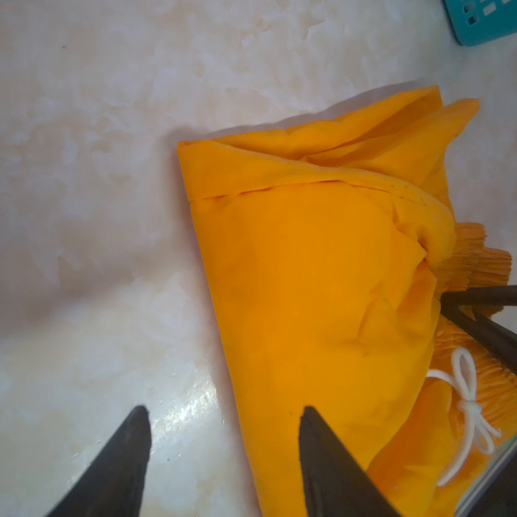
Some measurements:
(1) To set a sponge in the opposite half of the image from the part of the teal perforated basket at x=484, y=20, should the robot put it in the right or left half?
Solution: Left.
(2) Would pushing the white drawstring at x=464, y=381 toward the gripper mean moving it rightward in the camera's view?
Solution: No.
